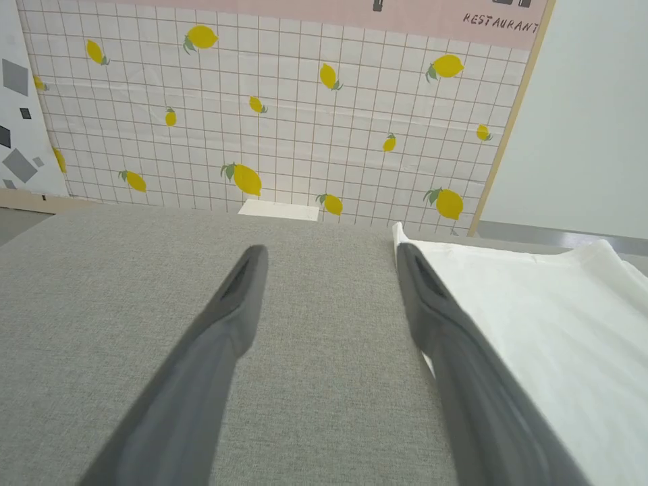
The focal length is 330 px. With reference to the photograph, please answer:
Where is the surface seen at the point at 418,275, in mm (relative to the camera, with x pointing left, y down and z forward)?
(-29, 10, 100)

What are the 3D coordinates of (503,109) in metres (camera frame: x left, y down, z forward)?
(-0.453, -0.338, 0.821)

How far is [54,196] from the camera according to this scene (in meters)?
1.045

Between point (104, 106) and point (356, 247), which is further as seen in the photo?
point (104, 106)

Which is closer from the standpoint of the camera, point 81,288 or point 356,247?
point 81,288

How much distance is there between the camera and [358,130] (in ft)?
2.855

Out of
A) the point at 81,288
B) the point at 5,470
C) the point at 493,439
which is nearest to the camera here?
the point at 493,439

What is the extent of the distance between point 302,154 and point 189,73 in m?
0.351

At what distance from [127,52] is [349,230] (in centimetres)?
78.0

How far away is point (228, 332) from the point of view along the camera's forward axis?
8.2cm

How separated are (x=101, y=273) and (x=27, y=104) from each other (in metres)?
0.913

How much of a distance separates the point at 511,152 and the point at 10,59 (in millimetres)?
1459

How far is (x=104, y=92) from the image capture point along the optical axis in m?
0.852

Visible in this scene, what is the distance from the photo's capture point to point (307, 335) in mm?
284

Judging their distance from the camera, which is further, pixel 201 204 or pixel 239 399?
pixel 201 204

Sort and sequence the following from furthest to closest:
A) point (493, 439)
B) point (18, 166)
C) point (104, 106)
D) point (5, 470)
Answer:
point (18, 166)
point (104, 106)
point (5, 470)
point (493, 439)

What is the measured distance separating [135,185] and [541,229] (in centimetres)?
138.9

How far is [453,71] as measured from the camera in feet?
2.565

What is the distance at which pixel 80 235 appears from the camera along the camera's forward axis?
0.396 metres

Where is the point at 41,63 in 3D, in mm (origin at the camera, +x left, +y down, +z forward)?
(745, -474, 813)

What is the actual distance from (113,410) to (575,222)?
4.658ft

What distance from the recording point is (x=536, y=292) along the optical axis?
1.185ft

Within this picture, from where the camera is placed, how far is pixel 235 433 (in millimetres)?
214
